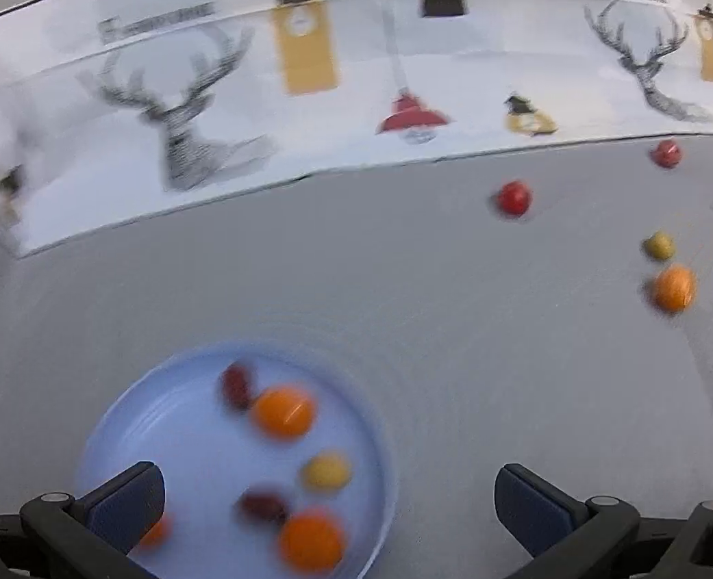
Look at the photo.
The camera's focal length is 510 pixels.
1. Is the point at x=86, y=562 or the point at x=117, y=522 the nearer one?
the point at x=86, y=562
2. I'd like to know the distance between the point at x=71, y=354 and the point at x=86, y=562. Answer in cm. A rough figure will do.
35 cm
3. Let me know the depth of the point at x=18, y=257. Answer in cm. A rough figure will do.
44 cm
